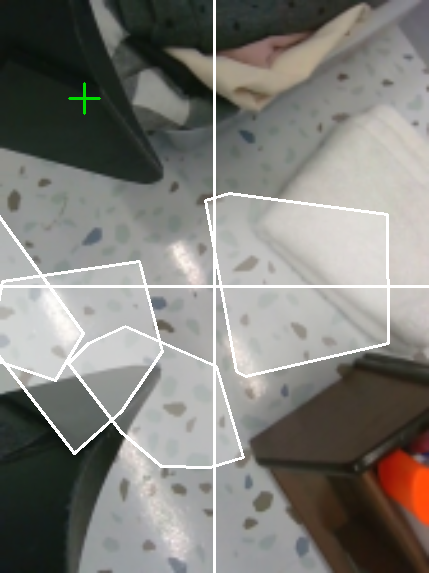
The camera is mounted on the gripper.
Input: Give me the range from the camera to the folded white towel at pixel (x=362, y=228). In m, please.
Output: 0.309 m.
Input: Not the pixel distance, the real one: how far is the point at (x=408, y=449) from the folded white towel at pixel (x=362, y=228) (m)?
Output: 0.188 m.
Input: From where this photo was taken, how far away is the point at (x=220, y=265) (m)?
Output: 0.331 m.
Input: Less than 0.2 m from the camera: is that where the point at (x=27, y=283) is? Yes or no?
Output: No.
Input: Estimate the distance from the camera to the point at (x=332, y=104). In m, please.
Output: 0.362 m.
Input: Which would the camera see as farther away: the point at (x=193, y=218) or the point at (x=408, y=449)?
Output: The point at (x=193, y=218).
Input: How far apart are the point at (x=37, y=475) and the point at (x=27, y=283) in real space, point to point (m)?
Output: 0.296 m.
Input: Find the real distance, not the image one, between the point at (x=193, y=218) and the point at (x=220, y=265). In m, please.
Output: 0.053 m.
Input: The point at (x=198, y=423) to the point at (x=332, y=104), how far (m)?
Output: 0.347 m.
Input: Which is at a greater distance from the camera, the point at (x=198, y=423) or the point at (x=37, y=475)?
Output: The point at (x=198, y=423).
